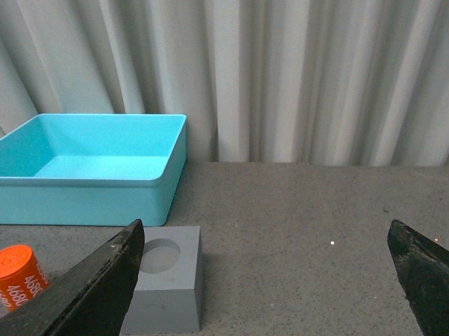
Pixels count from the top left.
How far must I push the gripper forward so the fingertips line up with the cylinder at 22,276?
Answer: 12.7 centimetres
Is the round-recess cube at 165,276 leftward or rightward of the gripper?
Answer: left
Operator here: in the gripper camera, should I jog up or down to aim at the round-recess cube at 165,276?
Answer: down
